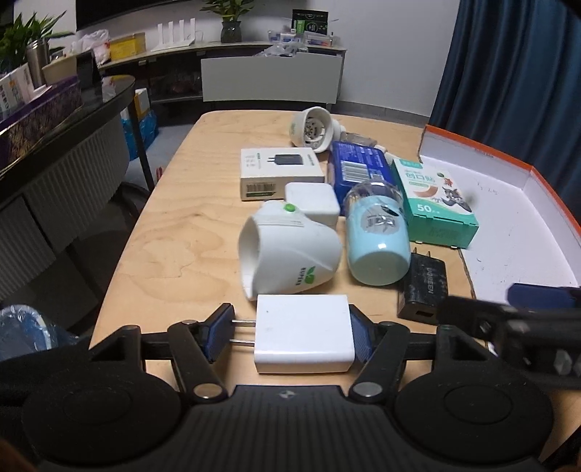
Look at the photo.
the light blue jar at (376, 236) or the blue pack at (357, 170) nearer camera	light blue jar
the white carton at (281, 172) or the lamp socket at (314, 129) nearer camera	white carton
the white wall charger at (303, 334) or the small white adapter at (312, 203) nearer camera	white wall charger
